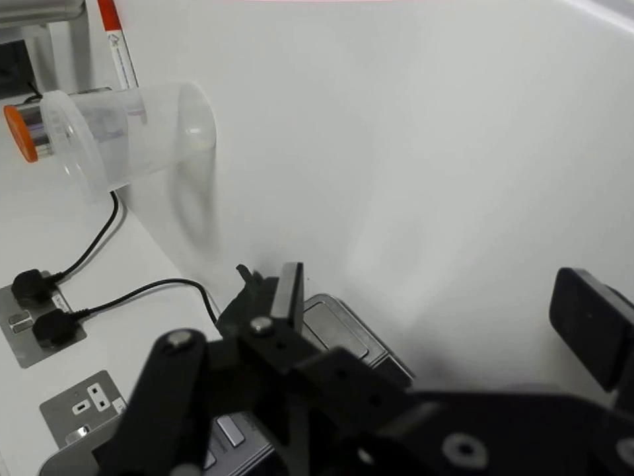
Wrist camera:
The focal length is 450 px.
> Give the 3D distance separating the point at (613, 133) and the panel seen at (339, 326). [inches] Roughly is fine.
9in.
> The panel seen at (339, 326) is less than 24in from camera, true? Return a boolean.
True
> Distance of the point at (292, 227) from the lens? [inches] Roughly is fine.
17in.
